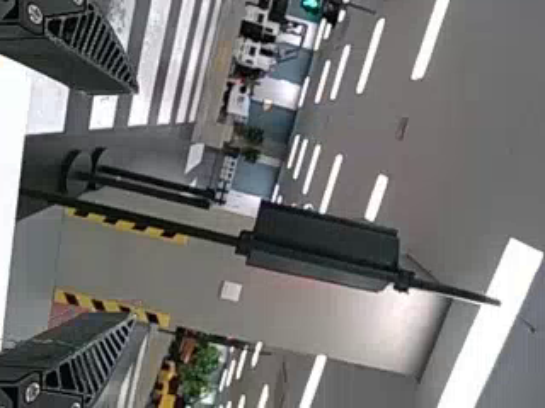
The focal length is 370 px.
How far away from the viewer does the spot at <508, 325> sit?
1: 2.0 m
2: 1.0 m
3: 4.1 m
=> 1
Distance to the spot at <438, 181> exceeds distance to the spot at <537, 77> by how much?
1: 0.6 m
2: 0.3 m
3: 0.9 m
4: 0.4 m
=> 3
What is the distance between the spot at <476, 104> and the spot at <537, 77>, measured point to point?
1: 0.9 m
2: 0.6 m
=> 2
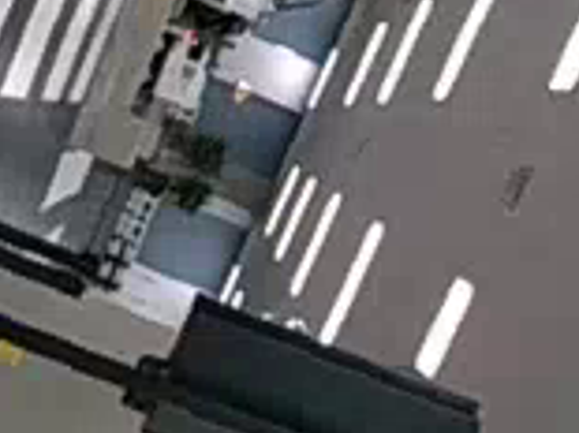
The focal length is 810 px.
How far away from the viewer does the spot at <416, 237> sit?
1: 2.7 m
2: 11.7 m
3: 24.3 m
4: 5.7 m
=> 4
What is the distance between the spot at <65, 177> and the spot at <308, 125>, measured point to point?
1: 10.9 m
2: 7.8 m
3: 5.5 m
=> 3
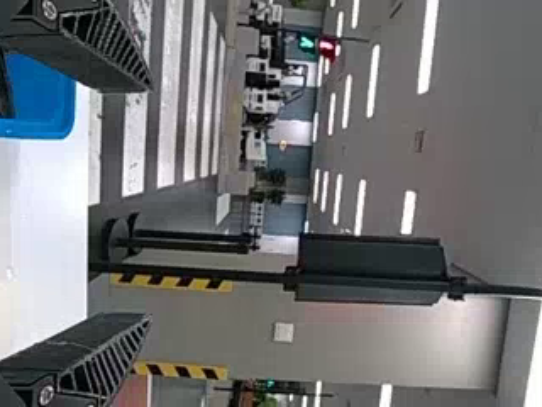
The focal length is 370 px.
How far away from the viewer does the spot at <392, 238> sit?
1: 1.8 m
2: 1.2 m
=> 1
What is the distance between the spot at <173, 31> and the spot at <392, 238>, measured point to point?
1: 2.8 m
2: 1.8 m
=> 1
